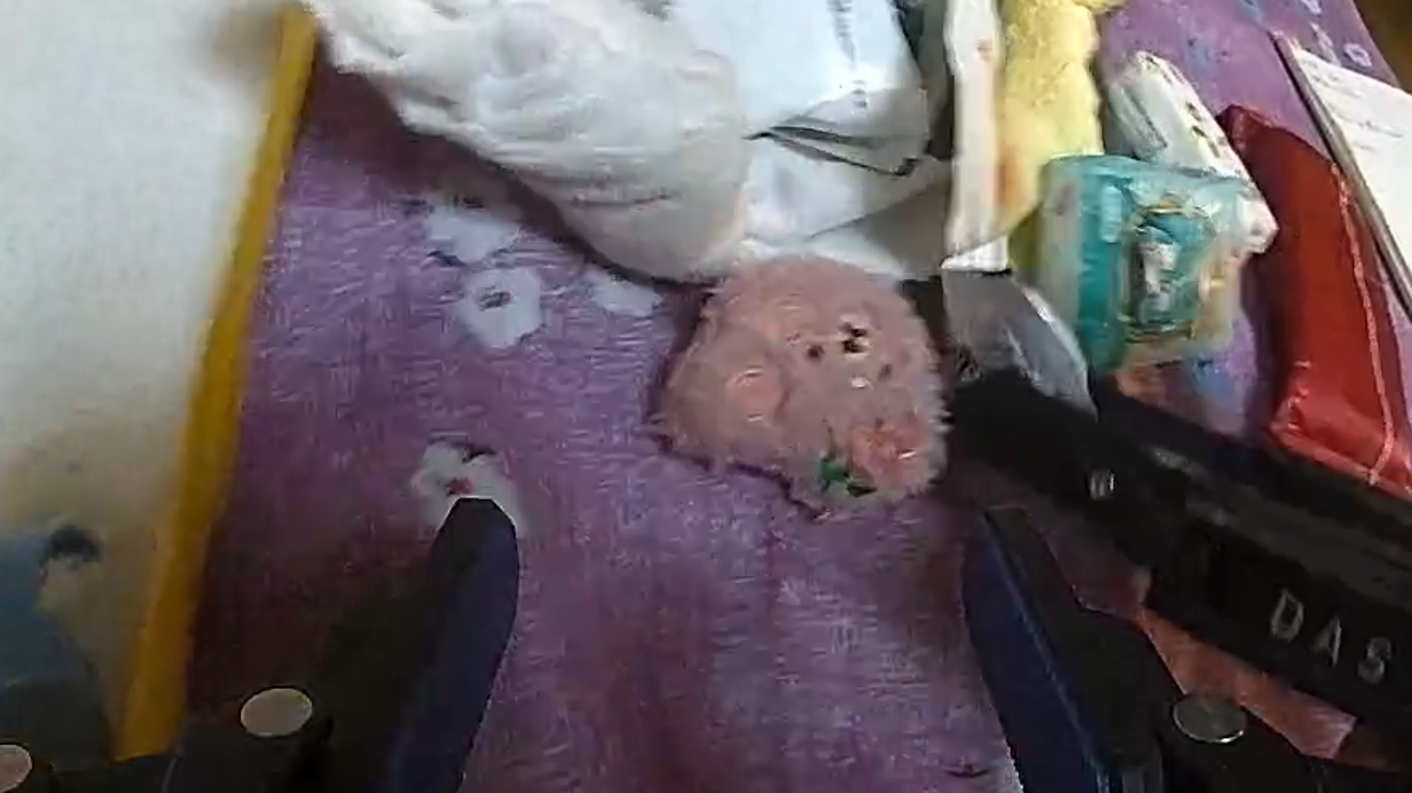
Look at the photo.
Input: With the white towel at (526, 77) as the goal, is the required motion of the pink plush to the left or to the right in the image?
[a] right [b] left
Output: b
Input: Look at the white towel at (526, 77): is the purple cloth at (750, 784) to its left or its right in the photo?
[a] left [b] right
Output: b
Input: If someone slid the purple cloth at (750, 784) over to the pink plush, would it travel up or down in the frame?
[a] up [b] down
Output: a
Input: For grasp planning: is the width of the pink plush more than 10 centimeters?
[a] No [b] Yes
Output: a
